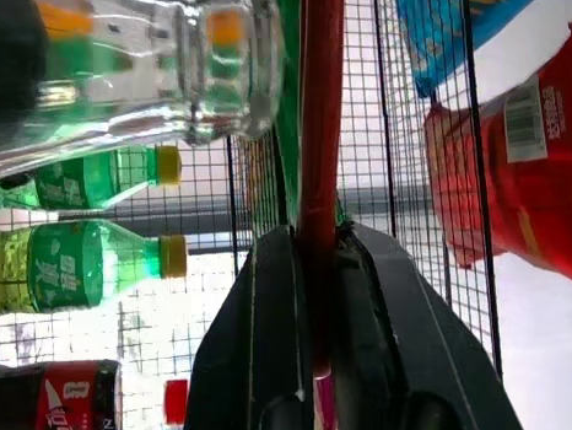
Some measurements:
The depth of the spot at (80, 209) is 324 mm.
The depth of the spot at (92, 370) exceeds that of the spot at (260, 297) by 240 mm.
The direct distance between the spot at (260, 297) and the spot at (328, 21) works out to 43 mm.
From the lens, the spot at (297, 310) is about 70 mm away.
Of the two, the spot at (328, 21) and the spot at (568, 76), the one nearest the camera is the spot at (328, 21).
